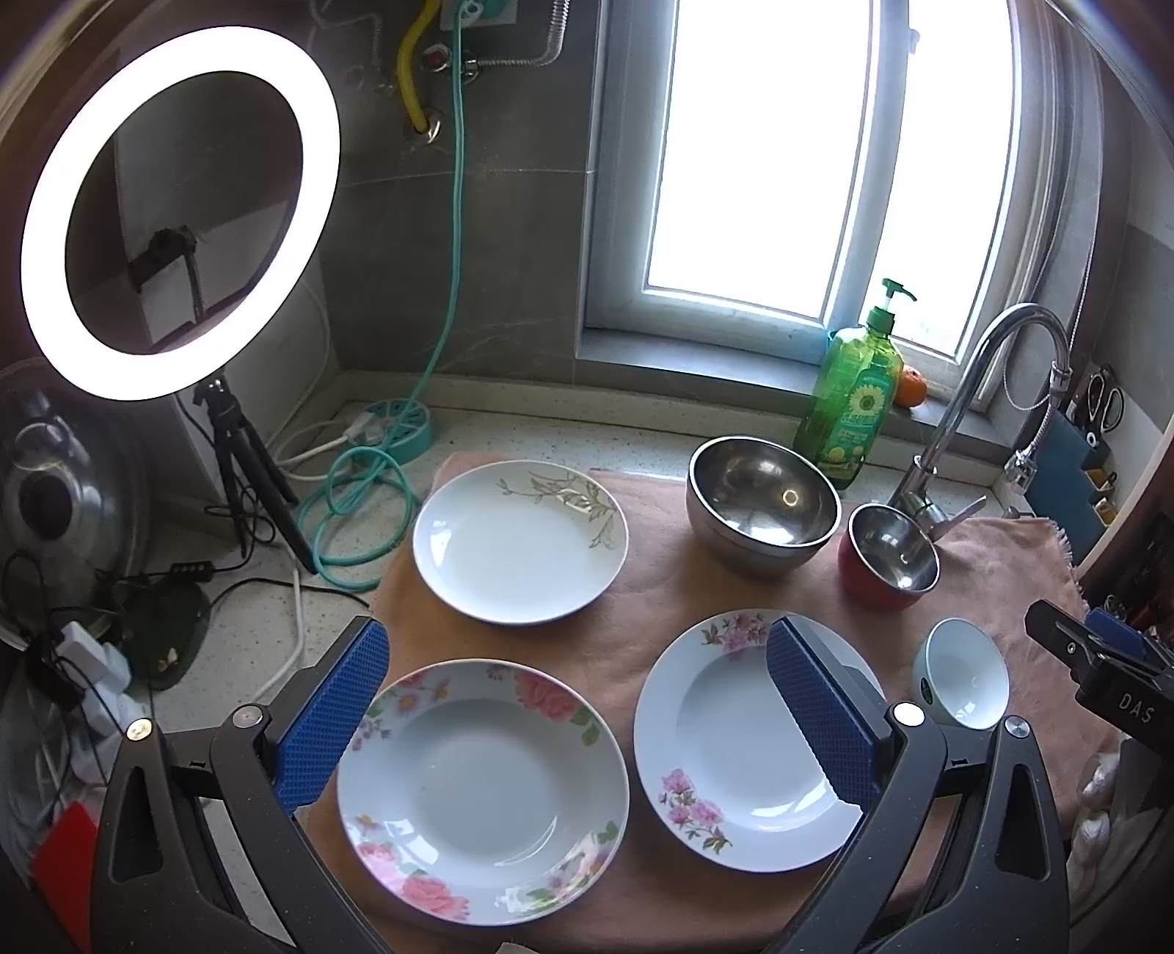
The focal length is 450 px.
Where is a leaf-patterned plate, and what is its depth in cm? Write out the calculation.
Position in the image: (519, 541)
Endpoints: (412, 543), (629, 543)
Apparent span = 629 - 412 = 217 px
Physical span ~ 17.9 cm
Depth = focal length * physical span / apparent span = 450 * 17.9 / 217 = 37.1 cm
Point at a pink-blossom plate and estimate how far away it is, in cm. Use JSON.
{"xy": [742, 742], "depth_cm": 26.6}
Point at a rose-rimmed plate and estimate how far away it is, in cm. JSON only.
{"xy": [483, 791], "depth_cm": 23.8}
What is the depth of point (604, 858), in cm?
18.8
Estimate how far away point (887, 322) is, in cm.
39.4
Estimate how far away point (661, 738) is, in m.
0.254
